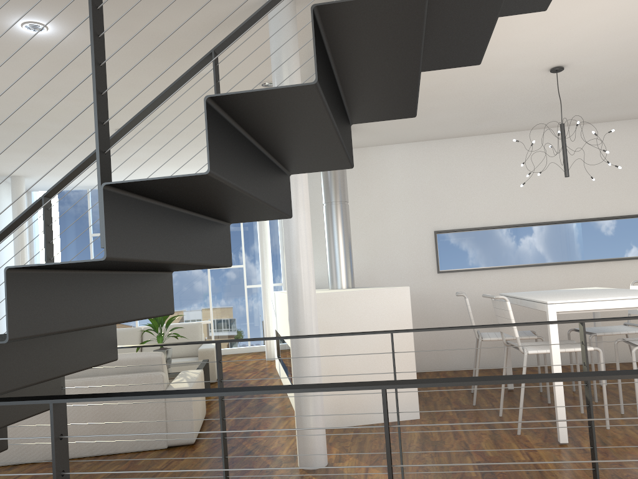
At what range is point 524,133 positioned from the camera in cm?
522

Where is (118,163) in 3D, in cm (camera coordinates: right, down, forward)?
(-227, -102, 624)

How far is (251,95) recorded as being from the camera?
120 cm

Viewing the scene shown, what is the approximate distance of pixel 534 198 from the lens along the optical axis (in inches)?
204

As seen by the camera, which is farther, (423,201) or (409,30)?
(423,201)

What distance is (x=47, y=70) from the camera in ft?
11.7

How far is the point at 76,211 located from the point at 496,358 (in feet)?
18.9

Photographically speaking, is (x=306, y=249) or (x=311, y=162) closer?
(x=311, y=162)

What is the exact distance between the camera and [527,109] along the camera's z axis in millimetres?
4520

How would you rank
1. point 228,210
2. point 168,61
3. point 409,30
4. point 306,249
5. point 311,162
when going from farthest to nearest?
point 168,61
point 306,249
point 311,162
point 228,210
point 409,30

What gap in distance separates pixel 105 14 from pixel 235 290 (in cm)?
519

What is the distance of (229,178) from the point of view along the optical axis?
1.32 metres

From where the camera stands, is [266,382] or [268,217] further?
[266,382]

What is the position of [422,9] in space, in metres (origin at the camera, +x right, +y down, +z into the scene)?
(0.23, -0.54, 1.21)

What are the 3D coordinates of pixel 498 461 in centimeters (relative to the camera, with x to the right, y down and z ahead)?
(86, 99, 263)

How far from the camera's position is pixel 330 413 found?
344 centimetres

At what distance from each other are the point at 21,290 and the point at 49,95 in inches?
128

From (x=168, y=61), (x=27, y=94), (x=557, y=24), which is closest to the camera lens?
(x=557, y=24)

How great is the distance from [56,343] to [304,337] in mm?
865

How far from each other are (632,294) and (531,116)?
2283mm

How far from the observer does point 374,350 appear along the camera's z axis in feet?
11.5

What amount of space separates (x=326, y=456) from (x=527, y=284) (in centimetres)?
314

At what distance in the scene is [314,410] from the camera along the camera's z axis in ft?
8.95
